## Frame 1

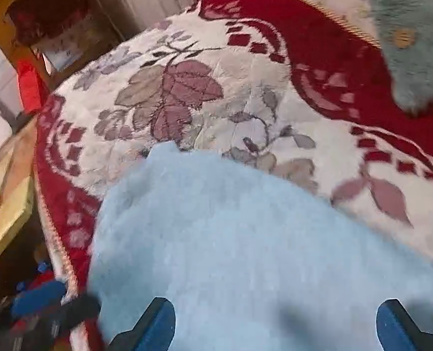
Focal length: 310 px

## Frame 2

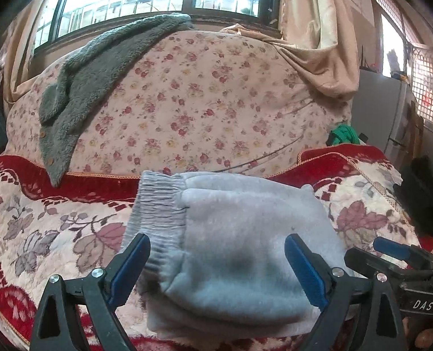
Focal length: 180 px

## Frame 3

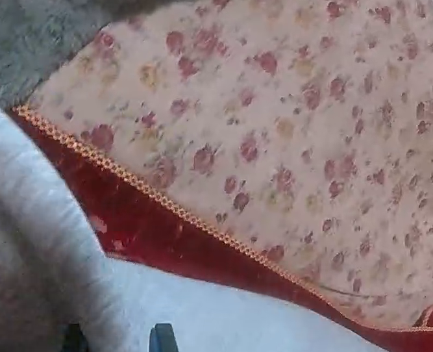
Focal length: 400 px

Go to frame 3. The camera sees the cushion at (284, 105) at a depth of 48.3 cm.
